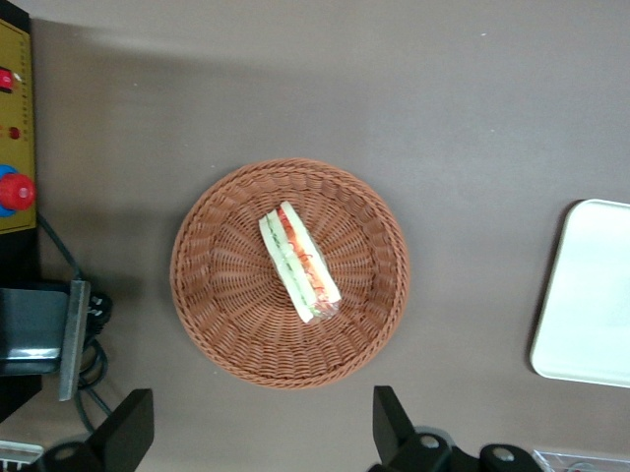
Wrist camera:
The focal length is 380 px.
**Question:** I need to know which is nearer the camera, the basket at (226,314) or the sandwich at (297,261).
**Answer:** sandwich

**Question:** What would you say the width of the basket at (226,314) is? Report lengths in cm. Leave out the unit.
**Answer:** 29.2

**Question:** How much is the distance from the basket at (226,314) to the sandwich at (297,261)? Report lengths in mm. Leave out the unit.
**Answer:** 161

